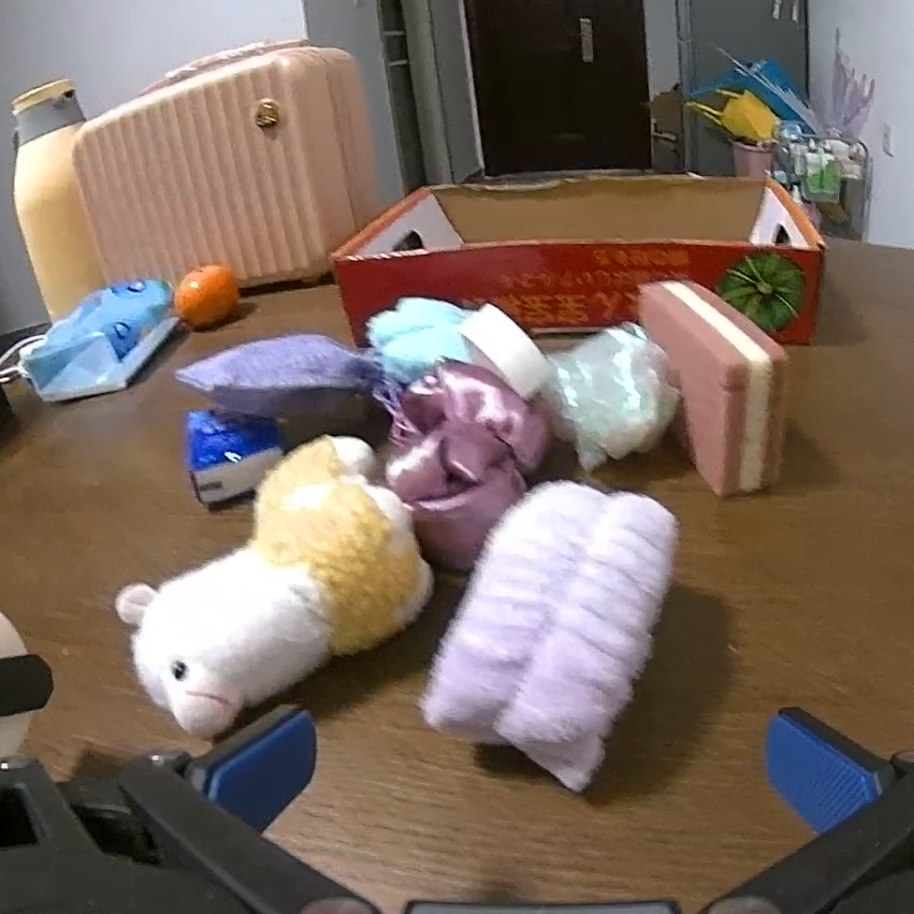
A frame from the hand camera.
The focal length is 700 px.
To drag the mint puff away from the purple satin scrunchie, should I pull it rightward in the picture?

Yes.

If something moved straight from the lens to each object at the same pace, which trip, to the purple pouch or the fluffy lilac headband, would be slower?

The purple pouch.

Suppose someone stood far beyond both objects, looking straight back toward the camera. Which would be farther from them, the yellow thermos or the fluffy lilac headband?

The fluffy lilac headband.

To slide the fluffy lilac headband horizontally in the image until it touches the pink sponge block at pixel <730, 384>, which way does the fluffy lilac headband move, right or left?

Right.

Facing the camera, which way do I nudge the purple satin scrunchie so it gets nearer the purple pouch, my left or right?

Right.

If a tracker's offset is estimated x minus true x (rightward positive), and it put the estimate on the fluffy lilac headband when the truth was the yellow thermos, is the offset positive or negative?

Positive.

